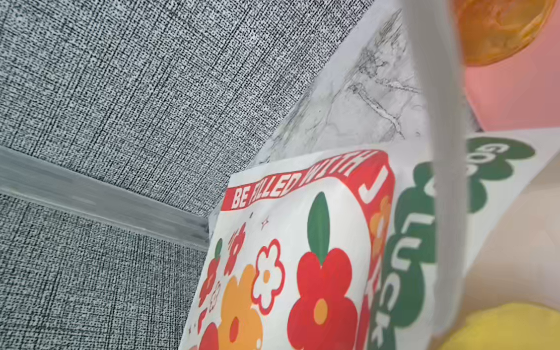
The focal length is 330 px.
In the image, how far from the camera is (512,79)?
0.772ft

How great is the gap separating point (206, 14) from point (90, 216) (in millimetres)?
337

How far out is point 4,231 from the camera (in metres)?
0.507

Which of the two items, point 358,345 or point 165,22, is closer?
point 358,345

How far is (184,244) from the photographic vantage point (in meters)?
0.656

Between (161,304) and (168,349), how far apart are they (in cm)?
6.8

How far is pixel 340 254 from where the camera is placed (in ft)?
0.363

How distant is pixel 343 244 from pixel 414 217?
36mm

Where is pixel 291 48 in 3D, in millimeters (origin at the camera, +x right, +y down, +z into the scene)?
(24, -172, 515)

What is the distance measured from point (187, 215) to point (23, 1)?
1.127 feet

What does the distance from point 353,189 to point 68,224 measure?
0.554 metres

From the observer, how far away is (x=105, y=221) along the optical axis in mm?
599

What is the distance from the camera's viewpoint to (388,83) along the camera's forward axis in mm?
358

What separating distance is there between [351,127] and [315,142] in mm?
65

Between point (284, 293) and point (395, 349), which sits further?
point (284, 293)

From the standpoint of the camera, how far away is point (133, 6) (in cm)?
47.4

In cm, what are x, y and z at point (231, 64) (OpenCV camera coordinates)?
(-6.2, -14.7, 52.5)

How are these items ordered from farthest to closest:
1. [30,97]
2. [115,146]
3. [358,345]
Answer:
[115,146] → [30,97] → [358,345]

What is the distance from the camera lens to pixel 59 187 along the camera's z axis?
572mm

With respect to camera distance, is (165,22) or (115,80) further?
(115,80)

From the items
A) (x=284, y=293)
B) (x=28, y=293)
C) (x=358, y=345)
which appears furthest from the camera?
(x=28, y=293)

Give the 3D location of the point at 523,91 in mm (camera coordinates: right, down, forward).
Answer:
(184, -60, 223)

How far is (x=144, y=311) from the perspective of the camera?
523 millimetres
